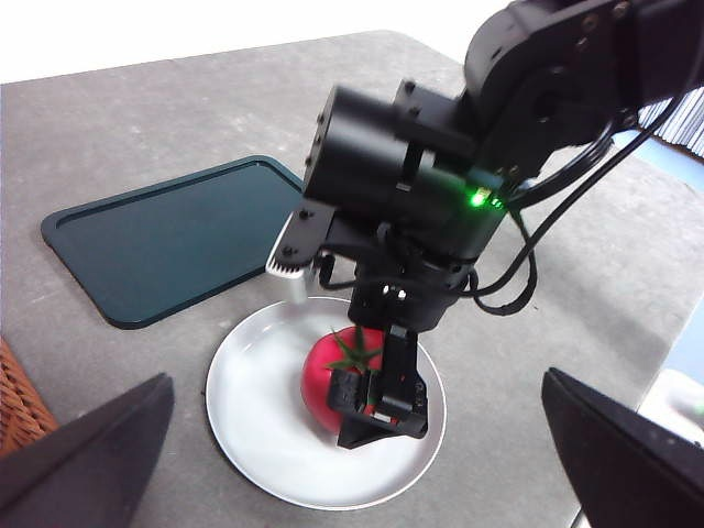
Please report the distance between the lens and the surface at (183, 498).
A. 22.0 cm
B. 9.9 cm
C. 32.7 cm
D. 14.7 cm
C. 32.7 cm
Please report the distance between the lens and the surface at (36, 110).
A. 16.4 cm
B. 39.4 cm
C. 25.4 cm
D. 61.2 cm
D. 61.2 cm
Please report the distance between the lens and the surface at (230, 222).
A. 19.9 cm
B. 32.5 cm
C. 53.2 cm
C. 53.2 cm
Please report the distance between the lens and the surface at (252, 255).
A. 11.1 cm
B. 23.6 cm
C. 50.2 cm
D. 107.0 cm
C. 50.2 cm
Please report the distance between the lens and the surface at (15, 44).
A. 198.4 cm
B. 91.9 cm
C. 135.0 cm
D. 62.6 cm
D. 62.6 cm
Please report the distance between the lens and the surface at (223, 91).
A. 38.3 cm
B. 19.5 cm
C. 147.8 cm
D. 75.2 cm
D. 75.2 cm
